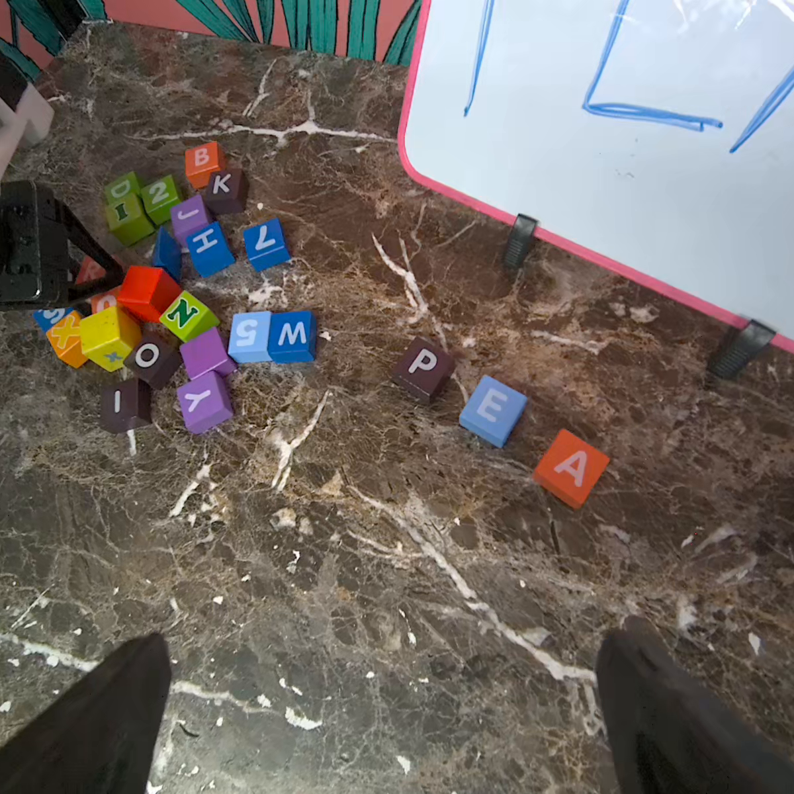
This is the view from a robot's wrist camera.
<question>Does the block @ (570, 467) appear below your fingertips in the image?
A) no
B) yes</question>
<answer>A)</answer>
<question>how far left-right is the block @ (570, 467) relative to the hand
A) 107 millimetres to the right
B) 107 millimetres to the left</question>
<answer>A)</answer>
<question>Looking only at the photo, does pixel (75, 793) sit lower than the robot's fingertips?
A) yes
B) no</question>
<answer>A)</answer>
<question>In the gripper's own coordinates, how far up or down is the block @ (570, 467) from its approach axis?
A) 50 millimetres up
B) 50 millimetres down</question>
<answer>B)</answer>
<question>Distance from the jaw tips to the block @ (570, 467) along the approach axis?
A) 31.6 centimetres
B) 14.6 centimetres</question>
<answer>B)</answer>
